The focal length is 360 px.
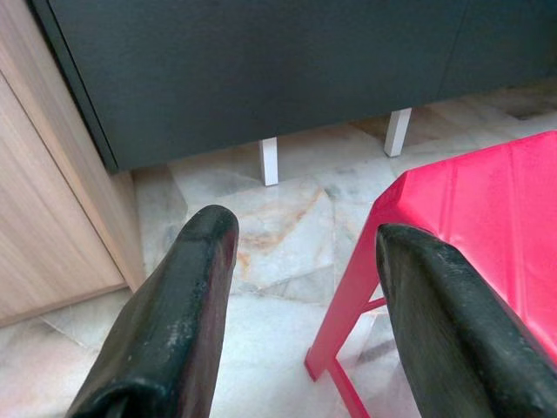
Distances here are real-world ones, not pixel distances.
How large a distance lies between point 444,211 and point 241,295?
535 millimetres

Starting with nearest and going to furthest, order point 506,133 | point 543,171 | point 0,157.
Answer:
point 543,171, point 0,157, point 506,133

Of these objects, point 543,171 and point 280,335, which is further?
point 280,335

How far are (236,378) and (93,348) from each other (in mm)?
277

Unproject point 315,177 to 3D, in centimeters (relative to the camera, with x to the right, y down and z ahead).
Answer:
(9.9, -9.1, 100.5)

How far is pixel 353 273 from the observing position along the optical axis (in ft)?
1.30

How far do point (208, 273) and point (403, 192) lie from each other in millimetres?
269

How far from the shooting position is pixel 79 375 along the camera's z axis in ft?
2.05

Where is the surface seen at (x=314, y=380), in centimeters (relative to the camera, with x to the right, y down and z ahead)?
(5.9, 29.8, 61.5)

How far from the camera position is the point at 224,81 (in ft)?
2.12

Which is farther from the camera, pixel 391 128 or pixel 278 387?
pixel 391 128

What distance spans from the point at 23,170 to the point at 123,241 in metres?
0.24

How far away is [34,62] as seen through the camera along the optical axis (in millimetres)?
439

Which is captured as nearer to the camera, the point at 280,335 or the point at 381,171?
the point at 280,335

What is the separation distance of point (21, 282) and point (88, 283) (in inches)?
3.84

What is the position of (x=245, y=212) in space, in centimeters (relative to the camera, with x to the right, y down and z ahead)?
(-8.9, 0.7, 91.3)

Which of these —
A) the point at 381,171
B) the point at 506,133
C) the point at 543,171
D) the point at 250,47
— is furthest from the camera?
the point at 506,133

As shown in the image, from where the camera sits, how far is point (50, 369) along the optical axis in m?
0.63

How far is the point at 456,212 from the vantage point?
0.28 meters

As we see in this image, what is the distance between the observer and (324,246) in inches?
32.74

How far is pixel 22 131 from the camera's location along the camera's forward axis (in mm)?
418

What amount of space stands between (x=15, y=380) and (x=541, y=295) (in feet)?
2.58

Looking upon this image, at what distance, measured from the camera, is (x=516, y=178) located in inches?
12.05
